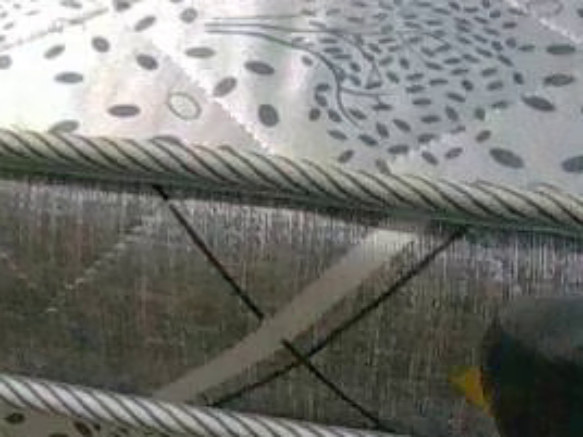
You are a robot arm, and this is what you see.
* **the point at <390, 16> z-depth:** 10.9 in.
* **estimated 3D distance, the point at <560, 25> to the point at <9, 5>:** 6.6 in.
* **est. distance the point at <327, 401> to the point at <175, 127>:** 3.3 in.
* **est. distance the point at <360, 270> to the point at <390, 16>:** 3.7 in.
